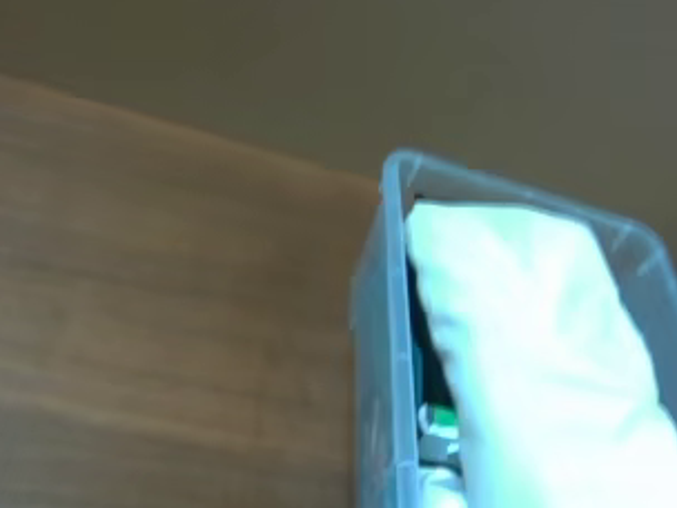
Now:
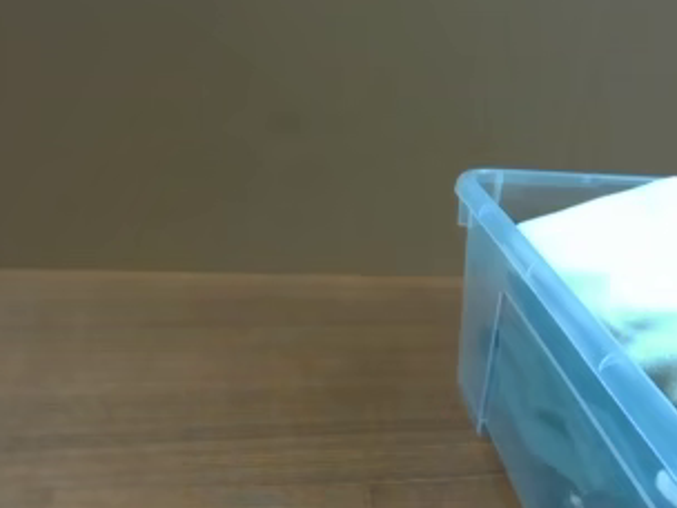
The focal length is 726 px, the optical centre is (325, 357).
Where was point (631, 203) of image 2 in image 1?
[487, 220]
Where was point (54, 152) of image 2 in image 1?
[87, 5]
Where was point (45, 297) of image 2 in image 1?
[60, 125]
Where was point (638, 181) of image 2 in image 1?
[505, 193]
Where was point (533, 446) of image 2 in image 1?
[368, 364]
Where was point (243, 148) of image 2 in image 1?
[243, 45]
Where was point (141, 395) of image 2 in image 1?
[128, 244]
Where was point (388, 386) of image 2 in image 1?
[301, 276]
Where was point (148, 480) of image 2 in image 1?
[127, 316]
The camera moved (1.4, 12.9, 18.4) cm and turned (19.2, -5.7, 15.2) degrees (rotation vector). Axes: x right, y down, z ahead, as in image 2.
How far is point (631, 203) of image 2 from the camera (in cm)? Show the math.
Same point in image 1: (487, 220)
Lens distortion: small
Corrected for the turn = (487, 220) rotated by (-19.2, 5.7, -15.2) degrees = (551, 415)
Disparity in y = 415 - 203 = 212 px
Pixels from centre = 415 - 357 = 58 px
Depth = (focal length * move down - pixels from centre * move ahead) / disparity = (726 * 12.9 - 58 * 18.4) / 212 = (9365.4 - 1067.2) / 212 = 8298.2 / 212 = 39.1 cm
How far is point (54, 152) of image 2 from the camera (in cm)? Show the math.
Same point in image 1: (87, 5)
Lens distortion: small
Corrected for the turn = (87, 5) rotated by (-19.2, 5.7, -15.2) degrees = (136, 331)
Disparity in y = 331 - 152 = 179 px
Pixels from centre = 331 - 357 = -26 px
Depth = (focal length * move down - pixels from centre * move ahead) / disparity = (726 * 12.9 - (-26) * 18.4) / 179 = (9365.4 - (-478.4)) / 179 = 9843.8 / 179 = 55.0 cm
